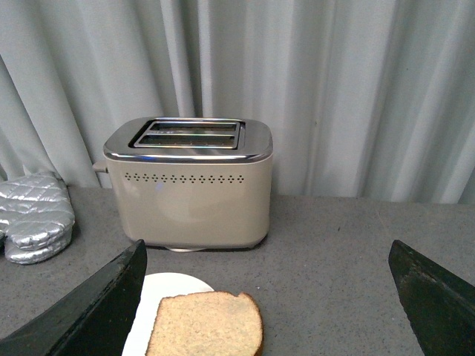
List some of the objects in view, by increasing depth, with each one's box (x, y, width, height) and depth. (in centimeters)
- bread slice: [146, 291, 117, 65]; 35.6 cm
- beige toaster: [94, 117, 178, 134]; 41.8 cm
- white plate: [122, 273, 91, 83]; 42.7 cm
- silver oven mitt: [0, 173, 74, 91]; 50.8 cm
- gray curtain: [0, 0, 475, 203]; 52.3 cm

